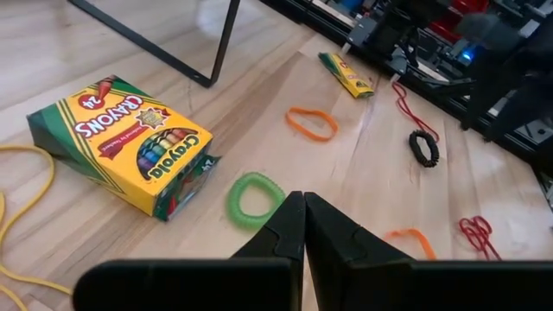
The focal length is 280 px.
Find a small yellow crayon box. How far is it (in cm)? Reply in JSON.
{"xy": [356, 85], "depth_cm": 41.6}
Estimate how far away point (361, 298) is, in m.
0.050
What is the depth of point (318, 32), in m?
0.530
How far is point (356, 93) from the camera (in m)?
0.411
